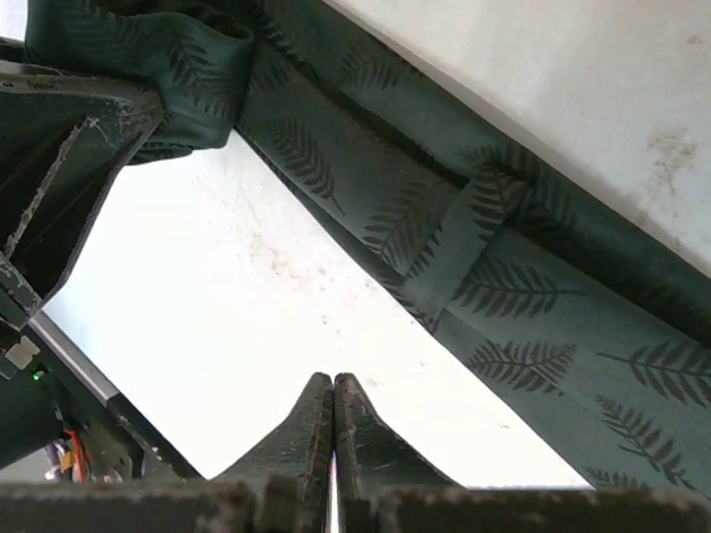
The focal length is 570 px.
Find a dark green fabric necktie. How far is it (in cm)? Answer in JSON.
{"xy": [649, 375], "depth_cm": 14.3}
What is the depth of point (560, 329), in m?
0.153
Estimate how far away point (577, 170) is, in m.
0.146
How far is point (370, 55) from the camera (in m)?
0.169
